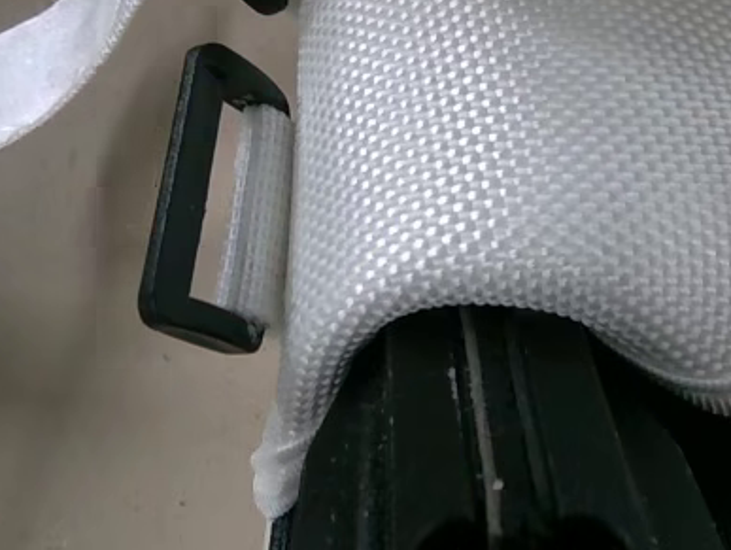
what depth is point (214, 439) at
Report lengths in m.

0.123 m

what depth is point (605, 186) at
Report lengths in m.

0.063 m

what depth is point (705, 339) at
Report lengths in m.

0.066 m

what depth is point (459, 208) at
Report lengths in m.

0.063 m

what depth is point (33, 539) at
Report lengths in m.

0.119 m

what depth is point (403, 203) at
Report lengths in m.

0.065 m

